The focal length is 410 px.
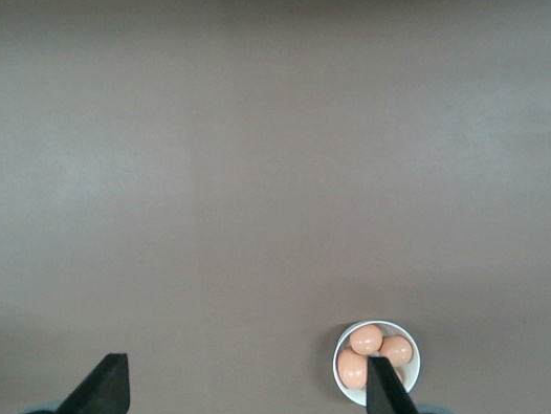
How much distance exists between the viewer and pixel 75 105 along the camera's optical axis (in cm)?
57.4

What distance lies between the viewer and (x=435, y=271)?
0.579m

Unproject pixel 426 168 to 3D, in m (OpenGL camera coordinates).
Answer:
(0.217, 0.055, -0.579)

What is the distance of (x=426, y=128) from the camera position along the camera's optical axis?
0.579 meters

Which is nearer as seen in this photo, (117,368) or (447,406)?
(117,368)

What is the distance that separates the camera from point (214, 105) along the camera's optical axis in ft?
1.890

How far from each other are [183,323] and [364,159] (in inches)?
13.69

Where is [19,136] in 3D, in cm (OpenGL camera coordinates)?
(-36.3, 9.9, -57.4)

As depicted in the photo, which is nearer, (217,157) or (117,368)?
(117,368)

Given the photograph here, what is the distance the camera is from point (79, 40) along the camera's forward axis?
1.883ft

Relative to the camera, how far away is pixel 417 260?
57.9 centimetres

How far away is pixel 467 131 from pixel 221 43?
372 mm

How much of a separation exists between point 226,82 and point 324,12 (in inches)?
6.69

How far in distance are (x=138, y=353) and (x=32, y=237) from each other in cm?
22.5

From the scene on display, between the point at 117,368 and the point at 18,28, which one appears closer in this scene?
the point at 117,368

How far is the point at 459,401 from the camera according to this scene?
22.80 inches

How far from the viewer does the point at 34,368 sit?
576 millimetres

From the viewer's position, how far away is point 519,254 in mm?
581

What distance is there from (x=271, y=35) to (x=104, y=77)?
0.244 m

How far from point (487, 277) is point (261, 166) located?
0.364 meters

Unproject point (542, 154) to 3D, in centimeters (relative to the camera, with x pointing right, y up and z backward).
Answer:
(38.6, 7.6, -58.1)
